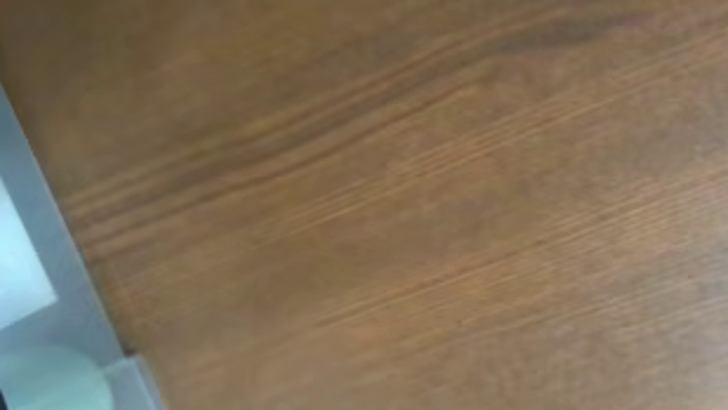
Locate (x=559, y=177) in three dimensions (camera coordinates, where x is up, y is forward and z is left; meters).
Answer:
(0.012, 0.329, -0.085)

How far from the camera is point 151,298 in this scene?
381mm

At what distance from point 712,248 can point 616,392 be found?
75 mm

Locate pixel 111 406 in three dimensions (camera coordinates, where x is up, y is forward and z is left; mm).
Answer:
(-98, 384, 123)

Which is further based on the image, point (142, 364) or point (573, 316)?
point (142, 364)

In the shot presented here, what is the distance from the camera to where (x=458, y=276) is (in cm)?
34.5

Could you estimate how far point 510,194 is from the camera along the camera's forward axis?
335mm

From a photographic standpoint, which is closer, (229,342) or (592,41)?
(592,41)

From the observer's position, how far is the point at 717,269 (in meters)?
0.321

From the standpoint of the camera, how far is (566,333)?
339mm

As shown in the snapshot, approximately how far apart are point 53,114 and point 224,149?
3.62 inches

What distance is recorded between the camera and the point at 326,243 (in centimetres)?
35.7

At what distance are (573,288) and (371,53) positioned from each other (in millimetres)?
137

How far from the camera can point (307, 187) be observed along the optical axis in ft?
1.164

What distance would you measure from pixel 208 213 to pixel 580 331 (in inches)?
7.04

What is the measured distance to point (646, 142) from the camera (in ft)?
1.046

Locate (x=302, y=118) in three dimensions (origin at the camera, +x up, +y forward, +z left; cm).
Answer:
(4.0, 35.0, 2.8)

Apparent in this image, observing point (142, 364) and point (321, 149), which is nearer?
point (321, 149)

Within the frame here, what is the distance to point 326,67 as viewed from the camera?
344 millimetres

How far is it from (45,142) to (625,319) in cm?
28.7

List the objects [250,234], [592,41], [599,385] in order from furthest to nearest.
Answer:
1. [250,234]
2. [599,385]
3. [592,41]

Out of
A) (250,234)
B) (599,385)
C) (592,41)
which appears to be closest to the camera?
(592,41)

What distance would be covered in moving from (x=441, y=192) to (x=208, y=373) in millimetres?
146
